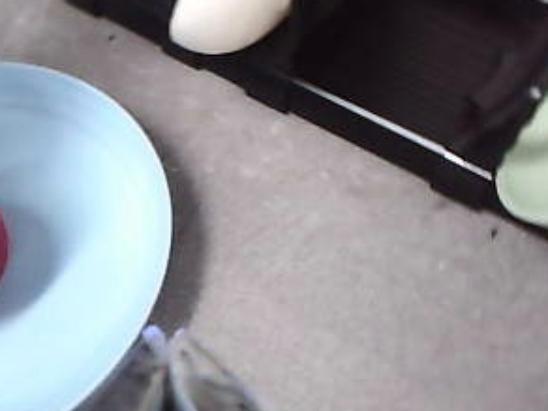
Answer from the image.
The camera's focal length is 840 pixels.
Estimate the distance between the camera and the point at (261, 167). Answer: About 15.7 inches.
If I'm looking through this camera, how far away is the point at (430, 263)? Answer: About 14.6 inches.
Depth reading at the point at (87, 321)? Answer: About 14.0 inches.
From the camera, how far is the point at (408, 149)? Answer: About 15.1 inches.
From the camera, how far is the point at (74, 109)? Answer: About 15.7 inches.
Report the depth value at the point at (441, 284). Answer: About 14.4 inches.
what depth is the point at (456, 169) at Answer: About 14.7 inches.
